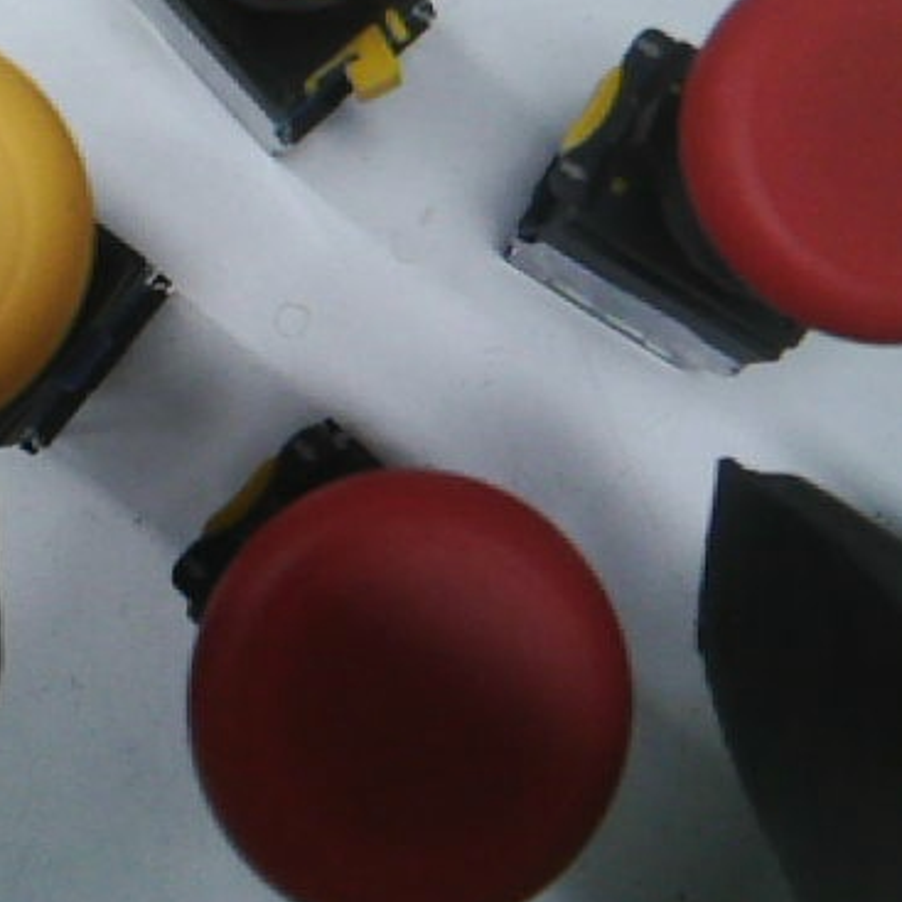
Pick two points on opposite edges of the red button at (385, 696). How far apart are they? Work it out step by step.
Physical span ≈ 3.8 cm
Edges: (190, 696), (630, 696)
Apparent span = 630 - 190 = 440 px
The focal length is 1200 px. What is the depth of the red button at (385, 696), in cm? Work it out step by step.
Depth = focal length * physical span / apparent span = 1200 * 3.8 / 440 = 10.4 cm
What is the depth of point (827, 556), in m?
0.095
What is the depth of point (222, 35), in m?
0.150
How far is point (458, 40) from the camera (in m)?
0.187
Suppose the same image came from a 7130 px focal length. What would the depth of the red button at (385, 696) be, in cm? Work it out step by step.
Depth = focal length * physical span / apparent span = 7130 * 3.8 / 440 = 61.6 cm
